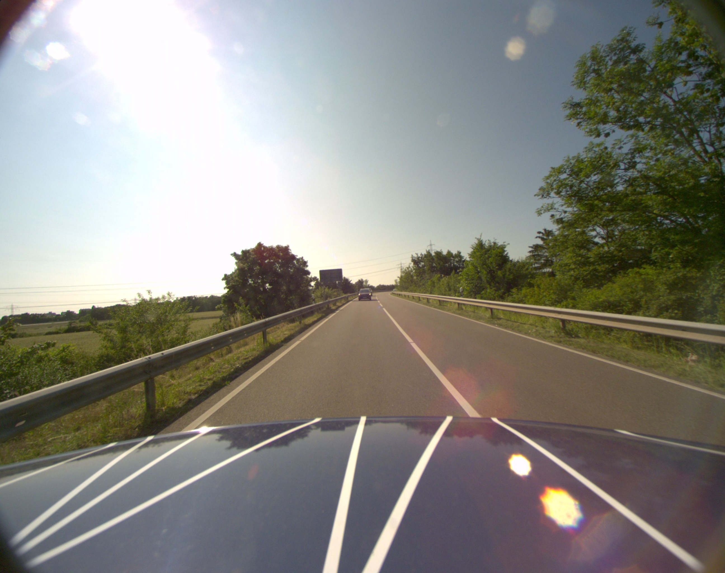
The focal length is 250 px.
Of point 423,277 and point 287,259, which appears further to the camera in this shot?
point 423,277

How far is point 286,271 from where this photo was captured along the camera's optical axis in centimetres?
1995

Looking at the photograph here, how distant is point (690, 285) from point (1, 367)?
15922 millimetres

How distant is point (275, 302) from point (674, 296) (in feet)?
78.1

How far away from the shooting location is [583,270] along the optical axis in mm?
19980

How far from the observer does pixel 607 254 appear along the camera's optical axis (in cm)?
1878

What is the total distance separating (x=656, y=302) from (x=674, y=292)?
52cm

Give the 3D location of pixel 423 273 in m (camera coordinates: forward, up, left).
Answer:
(39.58, 2.42, -9.28)

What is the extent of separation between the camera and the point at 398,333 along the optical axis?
9015 millimetres

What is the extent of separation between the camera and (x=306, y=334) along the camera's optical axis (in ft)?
31.3

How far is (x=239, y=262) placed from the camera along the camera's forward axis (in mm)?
21457

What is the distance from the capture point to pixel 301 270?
69.9ft

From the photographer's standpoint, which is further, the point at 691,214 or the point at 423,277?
the point at 423,277

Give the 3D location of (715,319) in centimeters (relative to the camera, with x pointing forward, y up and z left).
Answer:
(616, -72, -850)

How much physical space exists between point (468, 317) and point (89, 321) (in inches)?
3981

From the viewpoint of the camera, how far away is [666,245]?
704 centimetres

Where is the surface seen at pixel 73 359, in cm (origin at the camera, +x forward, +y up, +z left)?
(695, -192, 793)

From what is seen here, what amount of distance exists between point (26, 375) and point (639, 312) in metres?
15.7

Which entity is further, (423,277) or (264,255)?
(423,277)

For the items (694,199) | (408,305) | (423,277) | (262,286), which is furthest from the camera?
(423,277)

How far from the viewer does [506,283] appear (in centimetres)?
1559

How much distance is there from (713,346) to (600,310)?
4608 millimetres

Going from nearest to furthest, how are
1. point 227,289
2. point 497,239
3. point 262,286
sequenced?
point 227,289
point 262,286
point 497,239
